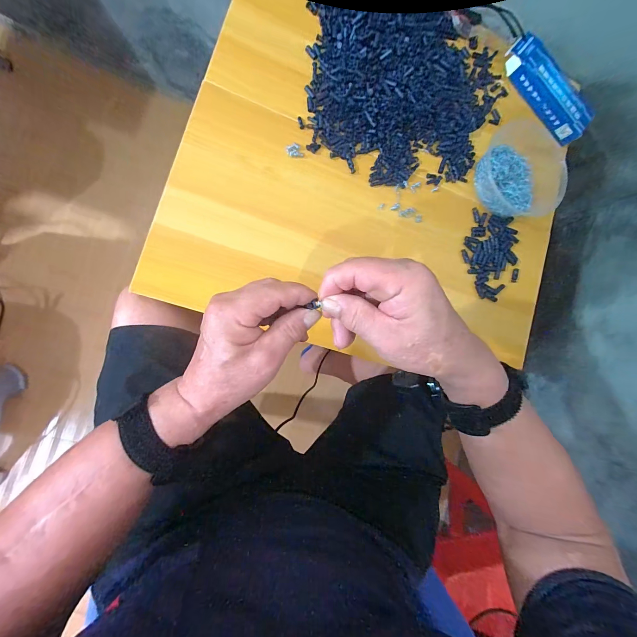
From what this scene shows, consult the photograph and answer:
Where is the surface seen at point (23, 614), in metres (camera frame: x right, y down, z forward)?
(-0.188, 0.189, 0.186)

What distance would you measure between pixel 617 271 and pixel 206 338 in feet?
2.99

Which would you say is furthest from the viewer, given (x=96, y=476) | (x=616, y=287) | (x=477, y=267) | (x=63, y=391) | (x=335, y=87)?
(x=63, y=391)

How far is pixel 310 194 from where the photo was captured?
0.41 meters

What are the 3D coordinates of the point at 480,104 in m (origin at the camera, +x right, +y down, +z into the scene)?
(0.261, -0.344, 0.469)

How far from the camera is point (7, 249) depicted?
0.77 m

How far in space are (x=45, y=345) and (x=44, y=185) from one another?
1.437 ft

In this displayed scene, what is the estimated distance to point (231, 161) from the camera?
37.6 cm

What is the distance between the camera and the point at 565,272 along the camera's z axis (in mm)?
814

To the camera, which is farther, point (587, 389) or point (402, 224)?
point (587, 389)

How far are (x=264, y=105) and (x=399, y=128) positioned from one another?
7.75 inches

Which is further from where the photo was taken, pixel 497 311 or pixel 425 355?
pixel 497 311

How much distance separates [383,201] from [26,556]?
0.49 metres

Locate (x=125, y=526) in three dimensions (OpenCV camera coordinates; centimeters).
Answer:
(-14.4, 15.5, 21.7)

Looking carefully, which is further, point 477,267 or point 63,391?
point 63,391

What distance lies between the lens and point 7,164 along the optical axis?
779 mm

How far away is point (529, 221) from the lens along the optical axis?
47.4 centimetres

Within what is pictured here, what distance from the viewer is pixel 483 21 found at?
1.520ft

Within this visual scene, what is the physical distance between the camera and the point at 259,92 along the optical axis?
0.40m

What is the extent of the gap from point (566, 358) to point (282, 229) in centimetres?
82.0

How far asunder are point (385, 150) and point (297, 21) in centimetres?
21.6

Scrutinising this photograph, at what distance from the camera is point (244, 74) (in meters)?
0.40

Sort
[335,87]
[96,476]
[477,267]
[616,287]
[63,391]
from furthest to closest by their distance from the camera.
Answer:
1. [63,391]
2. [616,287]
3. [477,267]
4. [335,87]
5. [96,476]
